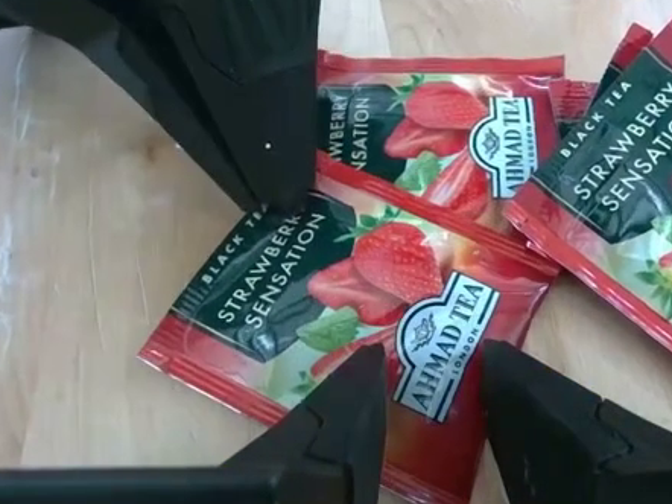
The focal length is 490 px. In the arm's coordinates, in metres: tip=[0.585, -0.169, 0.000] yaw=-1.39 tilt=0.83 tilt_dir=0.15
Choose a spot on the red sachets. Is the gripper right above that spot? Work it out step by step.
Red sachets: at (347, 294)
Where the gripper would land: (425, 365)
Gap right in the picture: about -0.019 m
Gap up in the picture: about 0.017 m
Picture right, in the arm's axes = (cos(yaw), sin(yaw)) = (cos(-1.39), sin(-1.39)) = (0.180, -0.984)
Picture up, in the arm's axes = (-sin(yaw), cos(yaw)) = (0.984, 0.180)
Move = gap right * picture right + gap up * picture up = -0.019 * (0.180, -0.984) + 0.017 * (0.984, 0.180) = (0.013, 0.022) m
Target = tip + move = (0.585, -0.169) + (0.013, 0.022) = (0.598, -0.147) m
Distance to move = sqrt(0.013^2 + 0.022^2) = 0.026 m
Lined up (within 0.02 m)? 0.026 >= 0.02, so no
